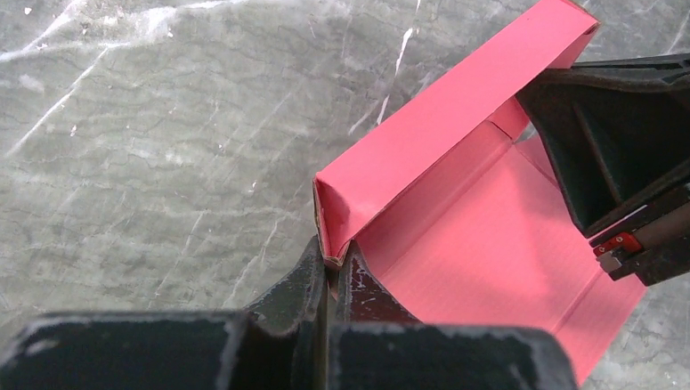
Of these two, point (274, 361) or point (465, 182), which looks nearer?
point (274, 361)

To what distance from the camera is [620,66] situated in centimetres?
14.5

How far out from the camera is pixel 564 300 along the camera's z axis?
0.600 ft

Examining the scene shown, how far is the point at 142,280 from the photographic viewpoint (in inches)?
6.58

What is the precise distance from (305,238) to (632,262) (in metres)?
0.132

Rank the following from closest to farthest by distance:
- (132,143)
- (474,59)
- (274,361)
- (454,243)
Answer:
(274,361), (474,59), (132,143), (454,243)

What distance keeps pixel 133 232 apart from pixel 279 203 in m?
0.064

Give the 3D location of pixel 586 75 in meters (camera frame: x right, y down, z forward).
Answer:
(0.091, -0.045, 0.142)

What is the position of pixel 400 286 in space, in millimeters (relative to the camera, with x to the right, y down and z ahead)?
(26, 43, 182)

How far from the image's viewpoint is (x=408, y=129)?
12.5cm

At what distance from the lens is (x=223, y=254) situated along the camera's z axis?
0.177 metres

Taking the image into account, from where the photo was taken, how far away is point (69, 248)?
160 mm

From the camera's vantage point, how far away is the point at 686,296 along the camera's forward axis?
0.270m

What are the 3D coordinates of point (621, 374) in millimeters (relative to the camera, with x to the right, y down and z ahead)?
(186, 120, 248)

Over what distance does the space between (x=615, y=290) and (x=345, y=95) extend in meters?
0.166

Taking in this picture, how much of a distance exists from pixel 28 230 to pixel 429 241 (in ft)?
0.565

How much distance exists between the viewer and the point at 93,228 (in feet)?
0.533

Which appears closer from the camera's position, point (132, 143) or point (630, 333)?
point (132, 143)

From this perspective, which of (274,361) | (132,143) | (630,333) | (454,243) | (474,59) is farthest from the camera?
(630,333)

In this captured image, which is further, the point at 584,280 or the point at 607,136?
the point at 584,280

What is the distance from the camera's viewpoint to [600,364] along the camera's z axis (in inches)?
9.57

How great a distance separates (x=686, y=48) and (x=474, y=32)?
0.617 ft

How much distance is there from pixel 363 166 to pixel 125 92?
0.384 feet
